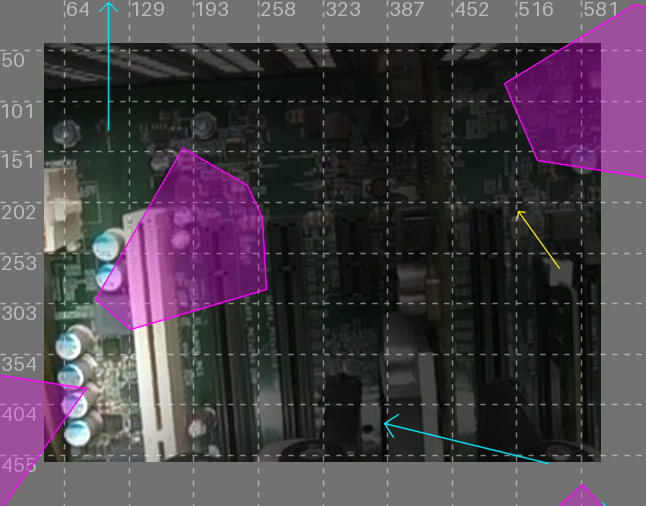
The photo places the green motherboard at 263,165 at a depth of 20.8cm.
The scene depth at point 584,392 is 21.2cm.
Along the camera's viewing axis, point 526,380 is 21.3cm out.
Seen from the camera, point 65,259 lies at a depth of 21.6cm.
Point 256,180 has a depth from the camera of 20.9cm.
